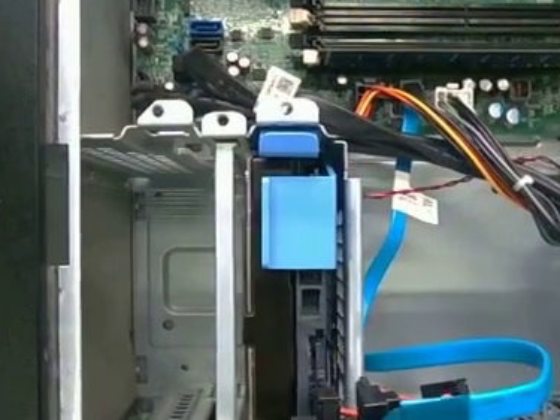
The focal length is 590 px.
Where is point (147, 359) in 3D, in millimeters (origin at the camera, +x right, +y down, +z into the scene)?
(-71, 80, 318)

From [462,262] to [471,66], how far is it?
0.346 ft

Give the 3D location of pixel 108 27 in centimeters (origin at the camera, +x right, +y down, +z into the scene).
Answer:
(-7.2, -7.6, 25.0)

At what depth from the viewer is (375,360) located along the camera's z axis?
0.656 ft

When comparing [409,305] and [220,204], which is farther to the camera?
[409,305]

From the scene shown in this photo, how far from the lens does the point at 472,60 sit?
0.289 meters

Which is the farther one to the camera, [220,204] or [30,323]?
[220,204]

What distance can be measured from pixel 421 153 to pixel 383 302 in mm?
104

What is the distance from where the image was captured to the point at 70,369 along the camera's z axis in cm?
15.7

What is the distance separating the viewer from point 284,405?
0.562ft

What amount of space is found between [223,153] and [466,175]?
0.450 feet

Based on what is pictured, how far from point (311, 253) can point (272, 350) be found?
0.031 m

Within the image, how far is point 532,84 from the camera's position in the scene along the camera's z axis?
307mm

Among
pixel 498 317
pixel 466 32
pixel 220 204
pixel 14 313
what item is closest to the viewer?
pixel 14 313

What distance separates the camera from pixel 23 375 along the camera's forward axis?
0.490ft

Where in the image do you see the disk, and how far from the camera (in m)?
[299,346], 0.171 m

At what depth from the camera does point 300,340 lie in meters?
0.171

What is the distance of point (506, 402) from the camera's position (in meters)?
0.170
